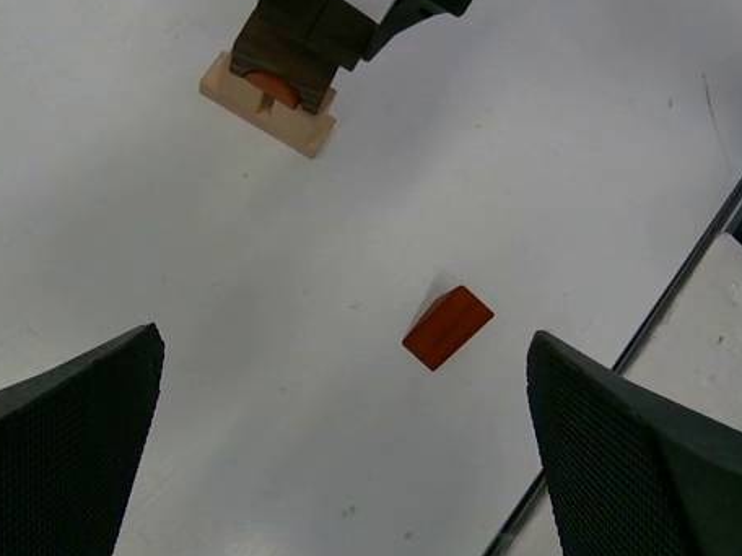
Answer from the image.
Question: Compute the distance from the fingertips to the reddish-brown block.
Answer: 26.7cm

